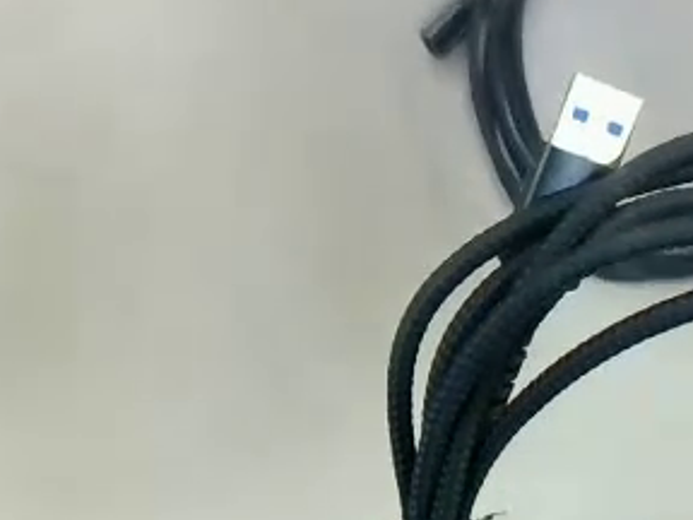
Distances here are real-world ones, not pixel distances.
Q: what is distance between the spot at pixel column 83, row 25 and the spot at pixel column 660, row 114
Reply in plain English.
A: The spot at pixel column 83, row 25 and the spot at pixel column 660, row 114 are 25.3 cm apart.
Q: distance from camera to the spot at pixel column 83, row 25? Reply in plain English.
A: The distance between the lens and the spot at pixel column 83, row 25 is 36.6 cm.
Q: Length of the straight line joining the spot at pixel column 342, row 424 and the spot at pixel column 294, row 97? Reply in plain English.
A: The vector from the spot at pixel column 342, row 424 to the spot at pixel column 294, row 97 has a length of 13.7 cm.
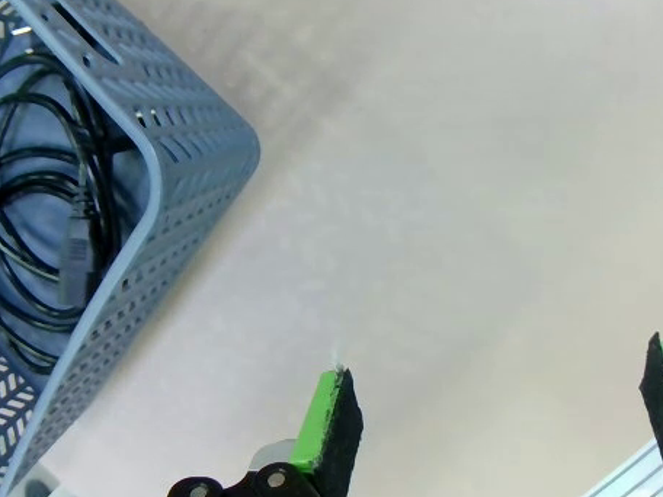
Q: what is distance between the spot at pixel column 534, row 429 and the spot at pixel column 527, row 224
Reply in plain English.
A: The spot at pixel column 534, row 429 and the spot at pixel column 527, row 224 are 13.3 cm apart.
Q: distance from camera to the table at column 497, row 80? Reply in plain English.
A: The distance between the lens and the table at column 497, row 80 is 25.2 cm.
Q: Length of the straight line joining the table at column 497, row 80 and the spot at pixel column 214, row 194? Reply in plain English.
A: The vector from the table at column 497, row 80 to the spot at pixel column 214, row 194 has a length of 15.3 cm.
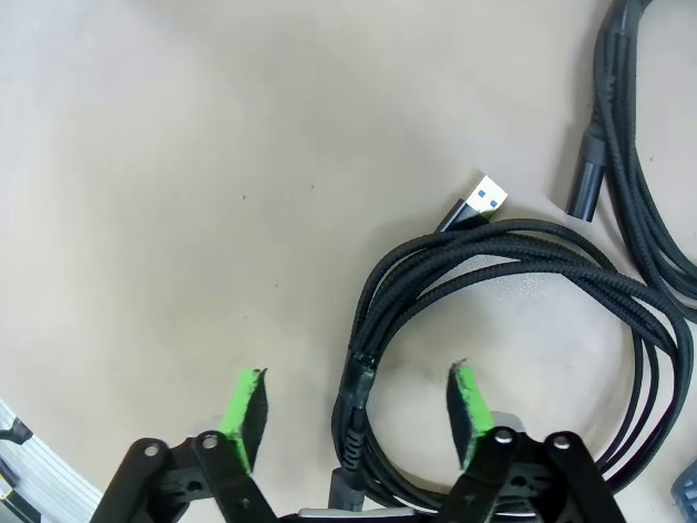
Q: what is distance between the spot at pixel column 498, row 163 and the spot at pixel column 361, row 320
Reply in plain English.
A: The spot at pixel column 498, row 163 and the spot at pixel column 361, row 320 are 7.5 cm apart.
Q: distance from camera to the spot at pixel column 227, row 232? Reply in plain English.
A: The distance between the lens and the spot at pixel column 227, row 232 is 14.8 cm.
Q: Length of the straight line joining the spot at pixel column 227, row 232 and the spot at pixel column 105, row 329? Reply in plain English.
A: The vector from the spot at pixel column 227, row 232 to the spot at pixel column 105, row 329 has a length of 8.8 cm.
